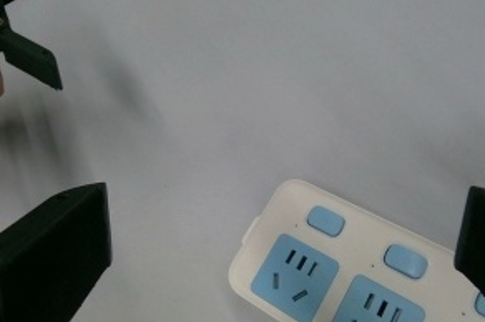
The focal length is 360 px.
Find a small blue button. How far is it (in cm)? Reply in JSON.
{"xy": [324, 221], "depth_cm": 18.5}
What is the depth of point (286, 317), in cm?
16.9
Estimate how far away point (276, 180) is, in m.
0.234
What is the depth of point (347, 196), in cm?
21.8
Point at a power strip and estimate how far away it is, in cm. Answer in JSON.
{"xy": [364, 287], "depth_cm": 16.7}
